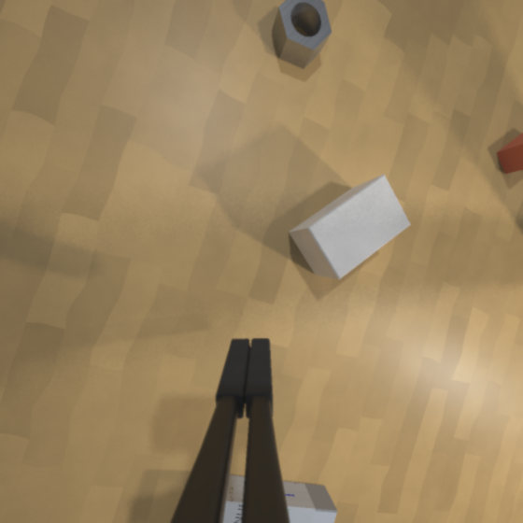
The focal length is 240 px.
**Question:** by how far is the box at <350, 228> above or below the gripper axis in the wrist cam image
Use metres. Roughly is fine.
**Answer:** 0.06 metres up

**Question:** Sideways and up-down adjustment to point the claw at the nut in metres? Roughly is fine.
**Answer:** 0.04 metres right / 0.20 metres up

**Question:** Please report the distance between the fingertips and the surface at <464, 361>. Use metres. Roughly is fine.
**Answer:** 0.21 metres

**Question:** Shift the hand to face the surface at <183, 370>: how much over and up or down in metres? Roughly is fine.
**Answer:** 0.05 metres left / 0.03 metres down

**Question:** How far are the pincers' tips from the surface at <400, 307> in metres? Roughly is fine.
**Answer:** 0.14 metres

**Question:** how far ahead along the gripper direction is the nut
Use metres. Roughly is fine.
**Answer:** 0.07 metres

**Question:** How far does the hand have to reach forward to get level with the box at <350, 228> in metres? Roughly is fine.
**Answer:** 0.03 metres

